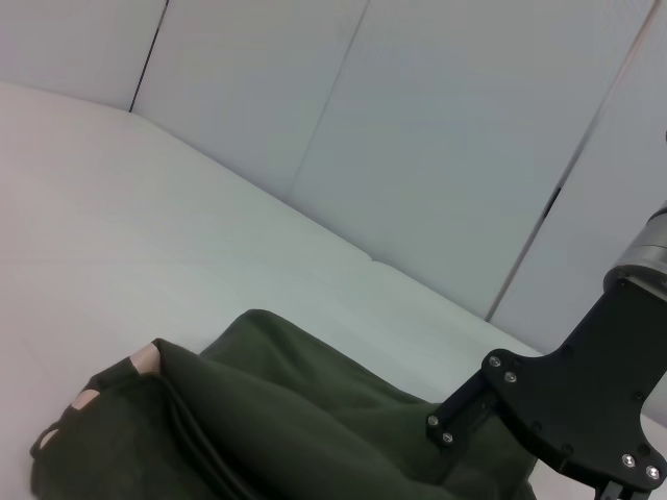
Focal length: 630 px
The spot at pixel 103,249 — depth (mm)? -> about 538 millimetres
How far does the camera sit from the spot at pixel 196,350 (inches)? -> about 17.4 inches
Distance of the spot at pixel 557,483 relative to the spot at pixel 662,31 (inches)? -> about 22.0 inches
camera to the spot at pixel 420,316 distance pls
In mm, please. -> about 763 millimetres
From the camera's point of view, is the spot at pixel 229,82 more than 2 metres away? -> no
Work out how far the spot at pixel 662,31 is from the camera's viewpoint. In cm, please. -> about 75.3 centimetres
